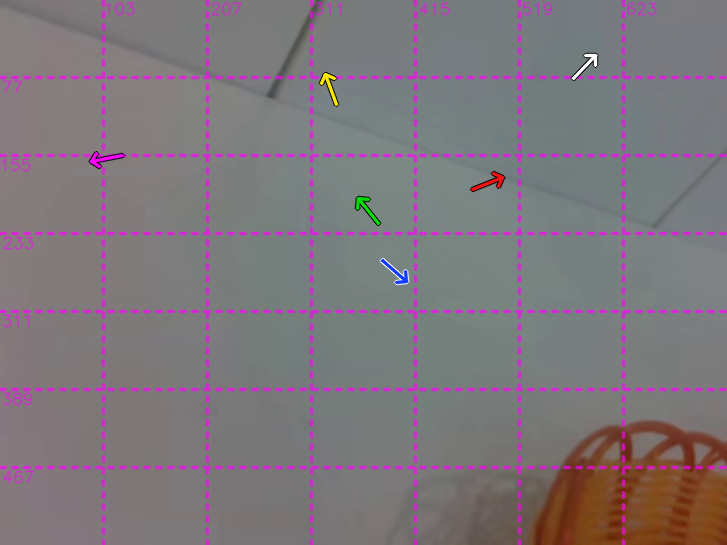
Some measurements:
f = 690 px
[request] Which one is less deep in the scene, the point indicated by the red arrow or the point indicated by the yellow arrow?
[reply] point indicated by the yellow arrow
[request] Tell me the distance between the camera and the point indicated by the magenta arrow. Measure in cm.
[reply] 28.1
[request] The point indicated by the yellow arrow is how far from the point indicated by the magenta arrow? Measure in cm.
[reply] 16.2
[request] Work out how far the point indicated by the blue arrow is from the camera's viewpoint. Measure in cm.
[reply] 33.7
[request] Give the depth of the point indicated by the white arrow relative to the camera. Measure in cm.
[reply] 44.6
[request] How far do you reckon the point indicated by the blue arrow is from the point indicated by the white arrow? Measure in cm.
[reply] 22.2
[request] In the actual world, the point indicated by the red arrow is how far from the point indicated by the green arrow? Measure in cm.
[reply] 17.6
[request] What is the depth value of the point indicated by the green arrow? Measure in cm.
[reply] 37.4
